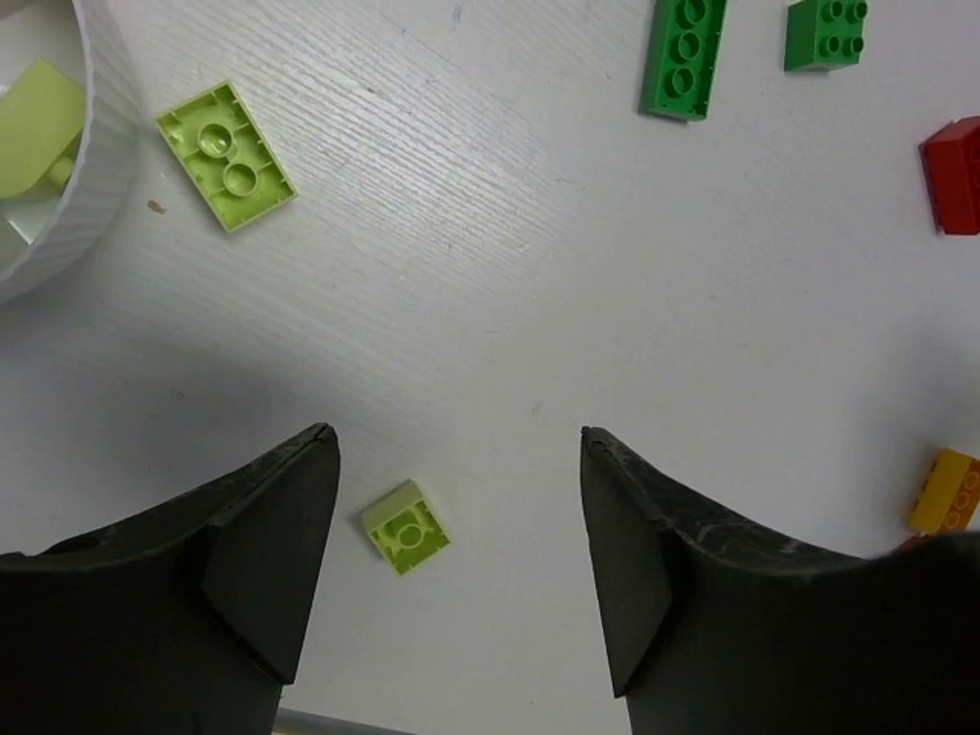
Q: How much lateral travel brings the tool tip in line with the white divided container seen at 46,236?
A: Left 10.8 cm
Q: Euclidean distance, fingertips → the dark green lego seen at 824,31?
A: 30.5 cm
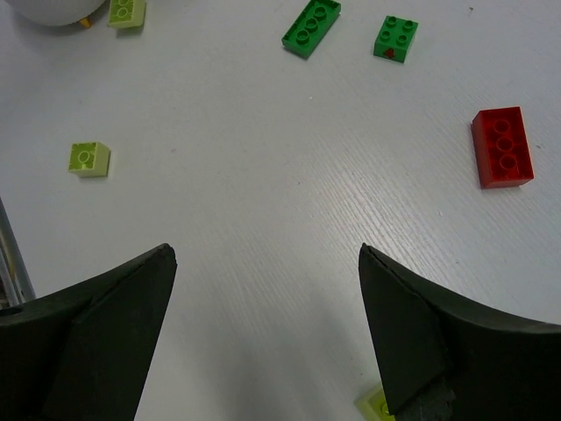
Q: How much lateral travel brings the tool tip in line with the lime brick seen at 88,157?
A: Left 19.4 cm
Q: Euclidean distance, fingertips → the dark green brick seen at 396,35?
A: 28.1 cm
